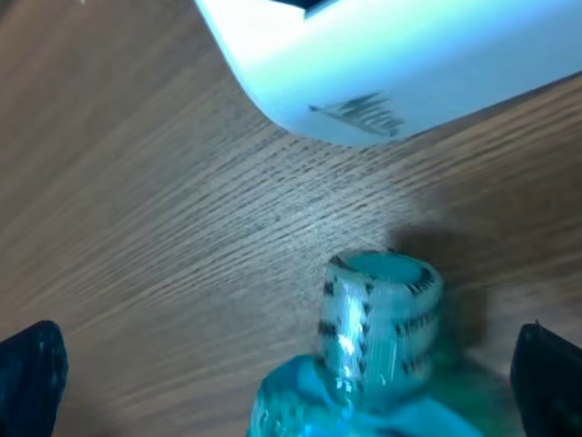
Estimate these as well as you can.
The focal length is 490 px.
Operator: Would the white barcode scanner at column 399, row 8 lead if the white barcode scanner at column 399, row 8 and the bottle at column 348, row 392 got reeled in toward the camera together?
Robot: yes
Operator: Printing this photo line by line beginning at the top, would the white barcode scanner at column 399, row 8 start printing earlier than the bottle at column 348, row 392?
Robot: yes
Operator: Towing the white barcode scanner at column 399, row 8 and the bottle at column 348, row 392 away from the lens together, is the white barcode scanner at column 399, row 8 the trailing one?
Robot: yes
